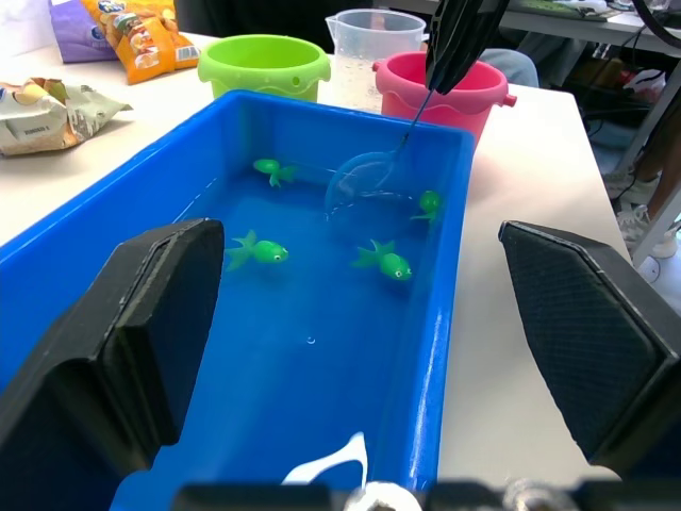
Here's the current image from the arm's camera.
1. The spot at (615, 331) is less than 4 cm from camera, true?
no
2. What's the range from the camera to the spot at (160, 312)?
6.1 cm
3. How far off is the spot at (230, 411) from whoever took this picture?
18.8 cm
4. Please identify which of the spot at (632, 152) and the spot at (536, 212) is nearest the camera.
the spot at (536, 212)
